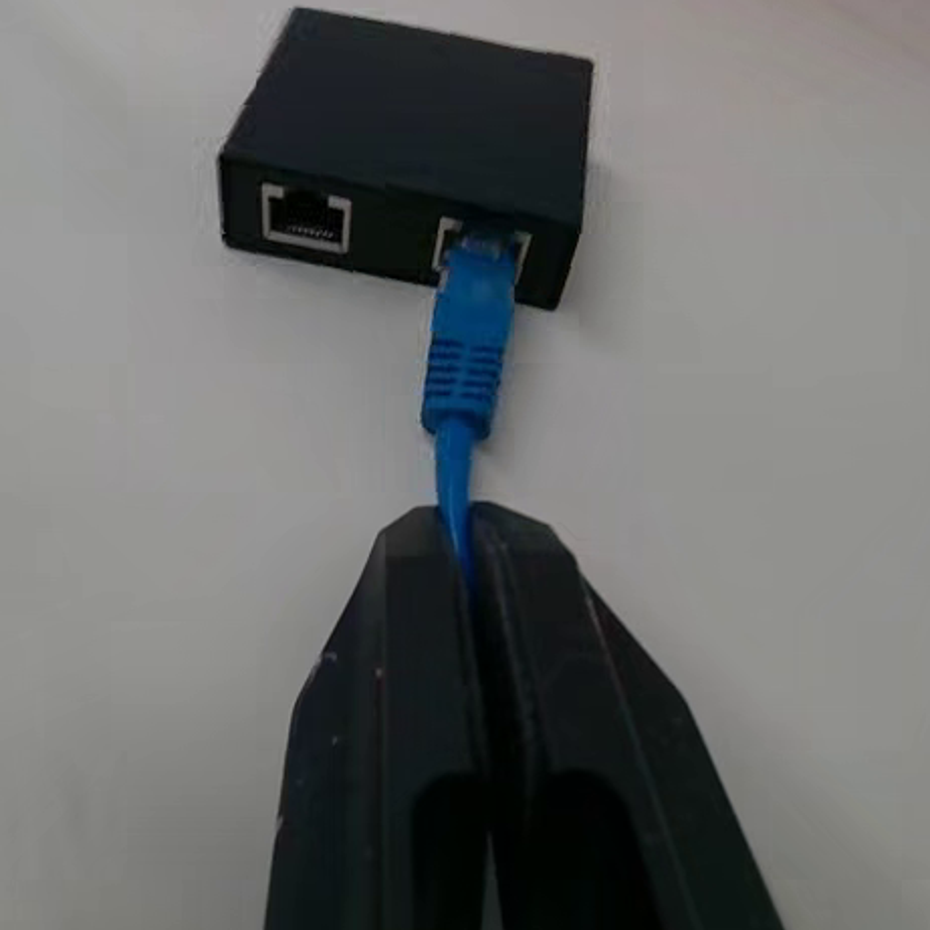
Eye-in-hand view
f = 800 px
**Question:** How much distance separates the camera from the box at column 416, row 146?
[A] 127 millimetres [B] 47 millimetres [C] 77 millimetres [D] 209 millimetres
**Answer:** A

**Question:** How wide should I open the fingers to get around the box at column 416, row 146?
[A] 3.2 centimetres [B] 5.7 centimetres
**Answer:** B

